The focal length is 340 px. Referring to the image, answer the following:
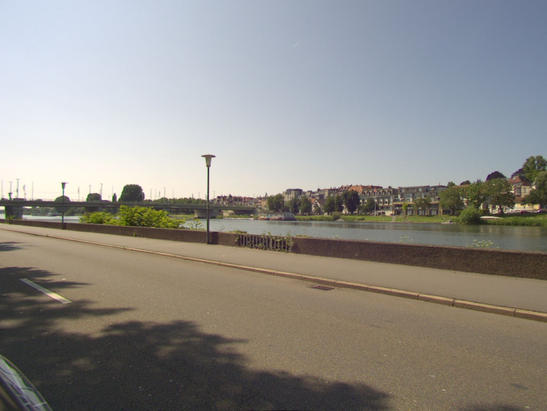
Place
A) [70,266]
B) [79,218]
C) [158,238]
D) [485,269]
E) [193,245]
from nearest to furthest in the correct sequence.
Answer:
[485,269] → [70,266] → [193,245] → [158,238] → [79,218]

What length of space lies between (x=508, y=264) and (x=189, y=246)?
455 inches

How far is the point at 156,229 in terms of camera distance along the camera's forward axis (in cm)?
1874

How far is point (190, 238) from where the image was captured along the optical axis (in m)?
16.4

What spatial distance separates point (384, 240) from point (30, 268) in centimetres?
974

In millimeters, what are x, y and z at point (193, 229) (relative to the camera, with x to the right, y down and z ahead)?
(-4520, 1345, 19478)

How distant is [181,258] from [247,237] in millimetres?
3029

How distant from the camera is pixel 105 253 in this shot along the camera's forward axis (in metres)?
12.9

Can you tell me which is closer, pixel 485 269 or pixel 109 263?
pixel 485 269

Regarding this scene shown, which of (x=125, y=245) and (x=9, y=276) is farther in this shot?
(x=125, y=245)

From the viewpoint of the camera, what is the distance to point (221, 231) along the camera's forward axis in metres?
17.3

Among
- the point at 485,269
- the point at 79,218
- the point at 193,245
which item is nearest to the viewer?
the point at 485,269

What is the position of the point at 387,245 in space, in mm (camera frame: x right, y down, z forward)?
(3253, 1096, 9631)

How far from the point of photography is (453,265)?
8.44 metres

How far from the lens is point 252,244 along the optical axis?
13.6 meters

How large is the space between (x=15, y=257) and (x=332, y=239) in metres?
10.5

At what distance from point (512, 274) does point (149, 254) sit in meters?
11.3

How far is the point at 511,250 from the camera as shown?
7.59 meters

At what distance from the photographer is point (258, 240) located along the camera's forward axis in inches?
530

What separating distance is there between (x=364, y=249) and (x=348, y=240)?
23.4 inches

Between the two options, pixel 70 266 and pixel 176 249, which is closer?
pixel 70 266

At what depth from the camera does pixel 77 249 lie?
14.3 metres

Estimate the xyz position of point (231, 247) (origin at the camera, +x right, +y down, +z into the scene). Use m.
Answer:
(-1.73, 1.68, 14.11)
